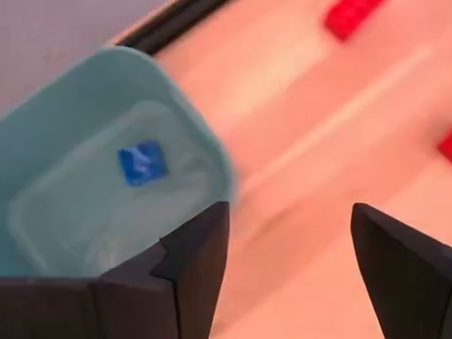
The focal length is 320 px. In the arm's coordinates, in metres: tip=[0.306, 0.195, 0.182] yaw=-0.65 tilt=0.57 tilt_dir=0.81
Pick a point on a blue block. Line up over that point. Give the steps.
Blue block: pixel (143, 162)
Going straight down, the gripper lands at: (258, 229)
Gap right in the image ≈ -0.100 m
Gap up in the image ≈ 0.055 m
Image right, in the arm's axes = (cos(yaw), sin(yaw)) = (cos(-0.65), sin(-0.65)) = (0.796, -0.605)
Image up, in the arm's axes = (-sin(yaw), cos(yaw)) = (0.605, 0.796)
Move = gap right * image right + gap up * image up = -0.100 * (0.796, -0.605) + 0.055 * (0.605, 0.796) = (-0.046, 0.104) m
New position = tip + move = (0.306, 0.195) + (-0.046, 0.104) = (0.260, 0.299) m
Distance to move = sqrt((-0.046)^2 + 0.104^2) = 0.114 m
Lined up already (within 0.02 m)? 0.114 >= 0.02, so no
